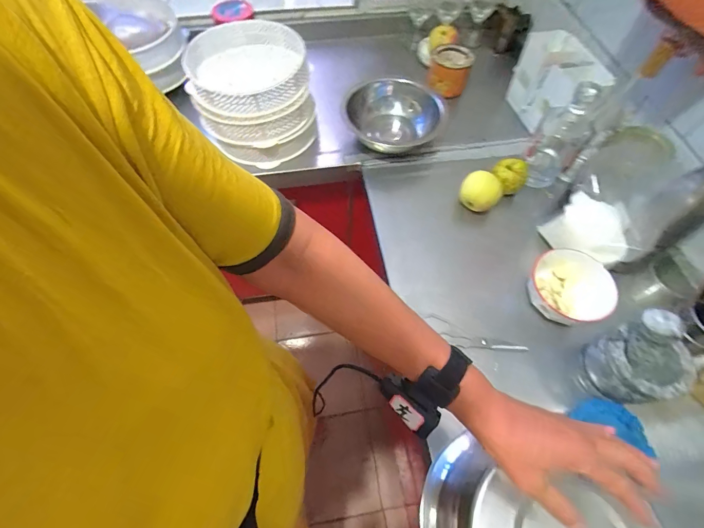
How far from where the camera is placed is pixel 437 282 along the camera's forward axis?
0.72 m

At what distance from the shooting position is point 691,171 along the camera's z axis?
49.1cm

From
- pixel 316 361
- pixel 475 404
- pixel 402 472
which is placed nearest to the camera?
pixel 475 404

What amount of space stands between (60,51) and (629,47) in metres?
0.85

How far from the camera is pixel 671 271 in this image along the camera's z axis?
574mm

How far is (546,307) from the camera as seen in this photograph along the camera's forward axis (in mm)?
547

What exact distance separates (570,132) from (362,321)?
1.836 ft

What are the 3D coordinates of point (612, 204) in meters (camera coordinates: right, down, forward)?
(0.435, -0.100, 0.582)

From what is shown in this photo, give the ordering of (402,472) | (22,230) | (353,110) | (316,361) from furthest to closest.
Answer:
(316,361) > (402,472) > (353,110) > (22,230)

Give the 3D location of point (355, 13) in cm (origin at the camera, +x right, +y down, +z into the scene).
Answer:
(0.9, -64.1, 89.0)

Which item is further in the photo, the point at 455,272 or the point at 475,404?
the point at 455,272

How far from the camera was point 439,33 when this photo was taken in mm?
801

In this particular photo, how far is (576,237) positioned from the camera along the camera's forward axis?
592 mm

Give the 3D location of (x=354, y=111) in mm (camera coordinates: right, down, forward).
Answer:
(5, -350, 800)

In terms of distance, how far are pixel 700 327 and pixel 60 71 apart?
0.72 metres

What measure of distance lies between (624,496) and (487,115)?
957mm

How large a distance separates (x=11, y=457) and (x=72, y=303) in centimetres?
6.6

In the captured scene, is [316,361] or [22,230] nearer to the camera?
[22,230]

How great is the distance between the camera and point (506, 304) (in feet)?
2.19

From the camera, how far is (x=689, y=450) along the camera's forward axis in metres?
0.52

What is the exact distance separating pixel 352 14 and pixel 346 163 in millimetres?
446

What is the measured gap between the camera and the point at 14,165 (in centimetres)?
14.9

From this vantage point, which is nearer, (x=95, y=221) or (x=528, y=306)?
(x=95, y=221)
